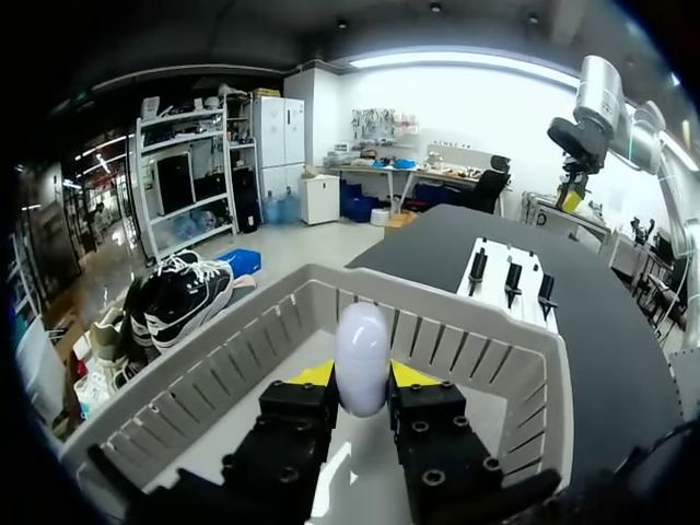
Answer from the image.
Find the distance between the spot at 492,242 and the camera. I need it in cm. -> ~50.5 cm
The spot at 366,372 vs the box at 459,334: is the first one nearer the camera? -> Yes
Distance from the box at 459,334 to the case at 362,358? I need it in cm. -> ~11.2 cm
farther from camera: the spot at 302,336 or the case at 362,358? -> The spot at 302,336
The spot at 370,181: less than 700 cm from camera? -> Yes
